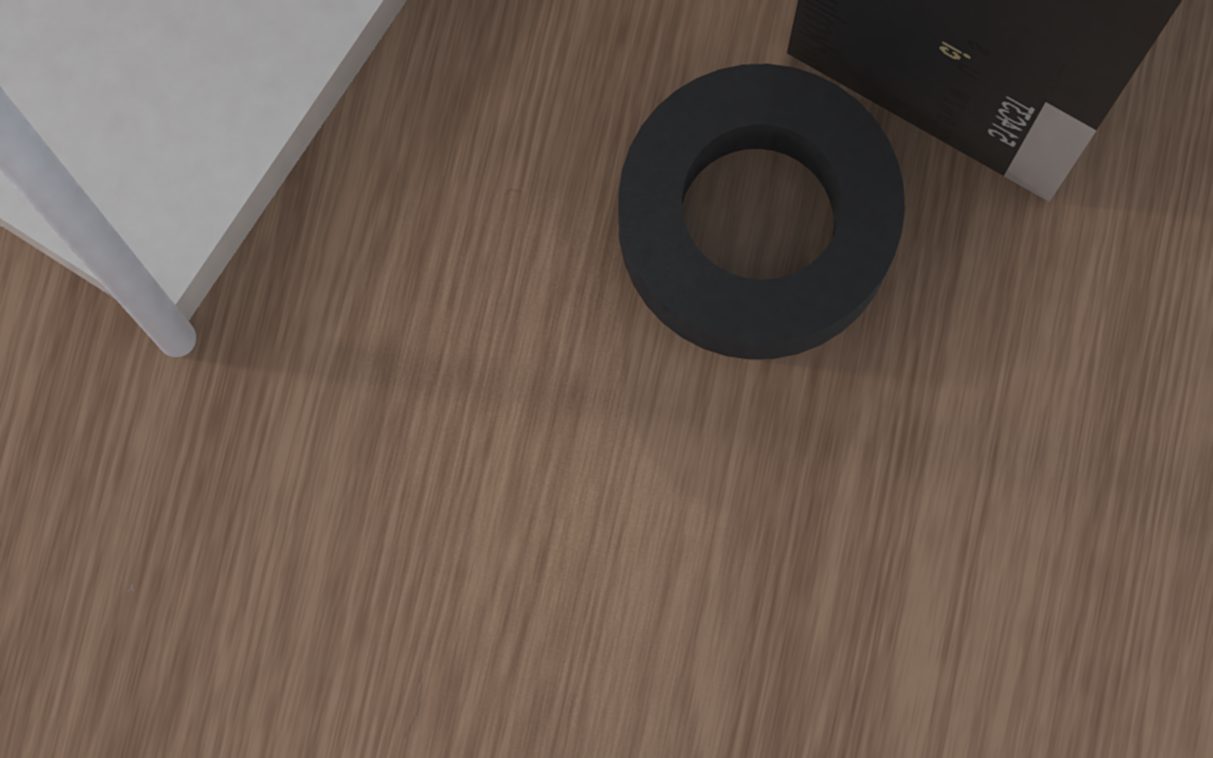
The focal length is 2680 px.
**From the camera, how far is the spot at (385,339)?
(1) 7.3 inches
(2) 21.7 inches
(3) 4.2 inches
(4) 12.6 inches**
(2) 21.7 inches

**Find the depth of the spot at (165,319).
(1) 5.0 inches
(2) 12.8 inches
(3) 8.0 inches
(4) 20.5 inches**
(4) 20.5 inches

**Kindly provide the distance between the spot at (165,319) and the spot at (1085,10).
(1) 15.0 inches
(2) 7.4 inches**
(2) 7.4 inches

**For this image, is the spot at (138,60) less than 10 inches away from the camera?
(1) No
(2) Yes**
(1) No

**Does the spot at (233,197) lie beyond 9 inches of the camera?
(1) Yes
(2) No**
(1) Yes

